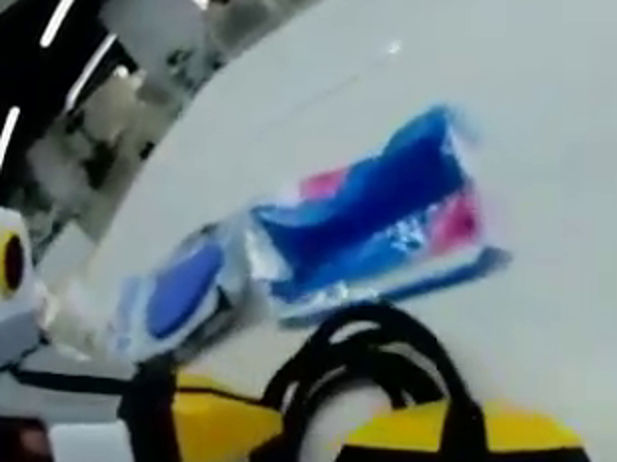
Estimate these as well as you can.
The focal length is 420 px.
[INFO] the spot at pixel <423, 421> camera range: 9.4 cm
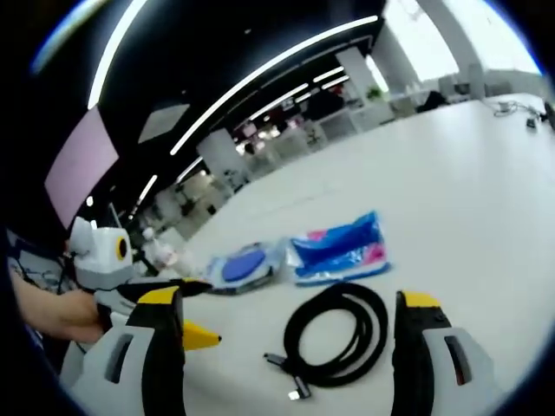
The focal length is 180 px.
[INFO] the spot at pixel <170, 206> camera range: 465.3 cm
